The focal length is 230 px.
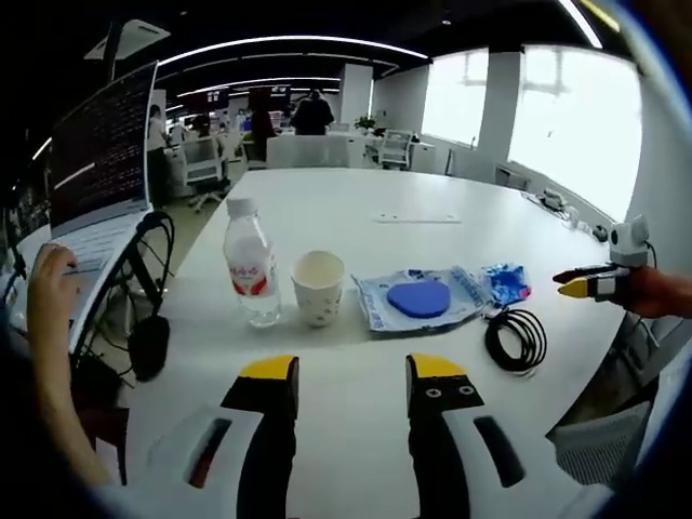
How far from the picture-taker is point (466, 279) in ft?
1.177

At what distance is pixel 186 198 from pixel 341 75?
4440 mm

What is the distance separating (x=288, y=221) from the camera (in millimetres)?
543

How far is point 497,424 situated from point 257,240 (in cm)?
23.6

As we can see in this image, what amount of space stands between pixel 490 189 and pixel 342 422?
4.528 ft

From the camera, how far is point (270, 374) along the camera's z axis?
0.282ft

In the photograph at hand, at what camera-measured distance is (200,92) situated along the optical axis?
6.929 ft

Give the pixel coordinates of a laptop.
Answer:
(100, 162)

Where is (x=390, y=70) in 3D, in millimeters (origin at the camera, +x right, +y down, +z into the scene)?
(996, -4891, 4436)

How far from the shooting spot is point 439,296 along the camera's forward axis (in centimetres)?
34.2

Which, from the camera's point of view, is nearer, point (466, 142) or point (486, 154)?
point (486, 154)

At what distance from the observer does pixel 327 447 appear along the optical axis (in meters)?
0.164

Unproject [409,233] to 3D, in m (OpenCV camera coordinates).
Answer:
(0.138, -0.061, 0.544)

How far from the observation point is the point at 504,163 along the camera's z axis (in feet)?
7.744

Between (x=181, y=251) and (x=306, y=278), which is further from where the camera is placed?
(x=181, y=251)

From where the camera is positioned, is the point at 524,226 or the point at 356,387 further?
the point at 524,226

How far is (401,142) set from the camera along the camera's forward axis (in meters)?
3.186

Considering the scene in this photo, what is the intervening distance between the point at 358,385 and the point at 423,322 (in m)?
0.131
